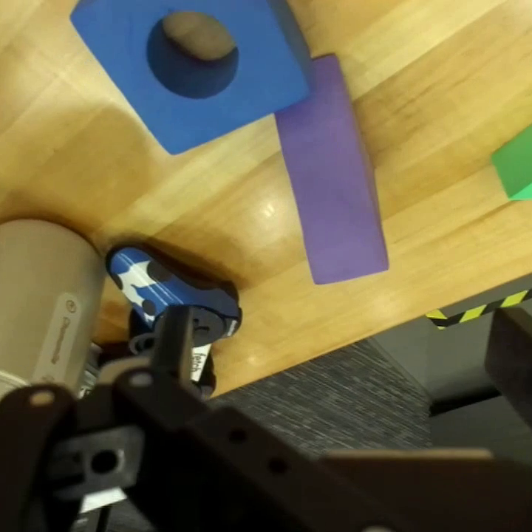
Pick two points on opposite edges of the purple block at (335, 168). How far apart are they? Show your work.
Real size: about 3.7 cm
Edge pixels: (290, 179), (369, 160)
Apparent size = sqrt((369 - 290)^2 + (179 - 160)^2) = 81 px
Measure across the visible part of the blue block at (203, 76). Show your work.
Real size: about 8.5 cm
Edge pixels: (110, 76), (309, 76)
Apparent size = 309 - 110 = 199 px
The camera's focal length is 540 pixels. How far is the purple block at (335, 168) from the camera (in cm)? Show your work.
Distance from the camera = focal length * real size / apparent size = 540 * 3.7 / 81 = 24.7 cm
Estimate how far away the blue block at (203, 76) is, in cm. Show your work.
Distance from the camera = focal length * real size / apparent size = 540 * 8.5 / 199 = 23.1 cm
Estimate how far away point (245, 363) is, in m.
0.452
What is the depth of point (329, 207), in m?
0.254
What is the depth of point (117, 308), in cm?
40.8
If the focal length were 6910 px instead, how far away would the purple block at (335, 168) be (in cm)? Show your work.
Distance from the camera = focal length * real size / apparent size = 6910 * 3.7 / 81 = 315.6 cm
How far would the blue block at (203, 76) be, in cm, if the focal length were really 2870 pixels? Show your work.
Distance from the camera = focal length * real size / apparent size = 2870 * 8.5 / 199 = 122.6 cm
